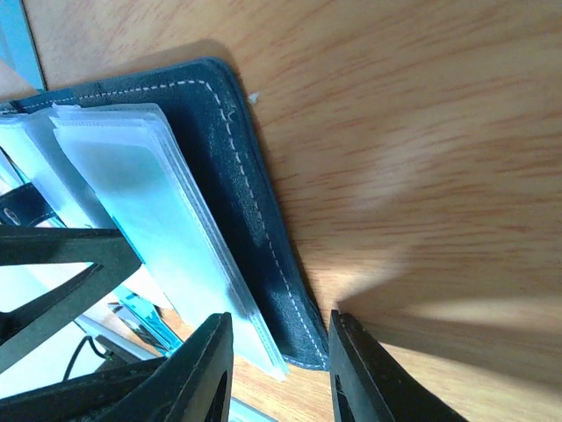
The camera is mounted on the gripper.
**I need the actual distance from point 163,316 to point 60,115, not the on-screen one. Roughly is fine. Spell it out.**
six inches

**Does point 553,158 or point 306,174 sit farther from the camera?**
point 306,174

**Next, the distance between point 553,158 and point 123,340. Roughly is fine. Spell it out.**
twenty inches

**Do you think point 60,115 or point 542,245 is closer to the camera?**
point 542,245

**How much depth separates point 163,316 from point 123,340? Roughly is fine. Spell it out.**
nine inches

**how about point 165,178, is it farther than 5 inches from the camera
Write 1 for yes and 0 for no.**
0

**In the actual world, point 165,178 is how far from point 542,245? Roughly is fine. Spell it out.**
three inches

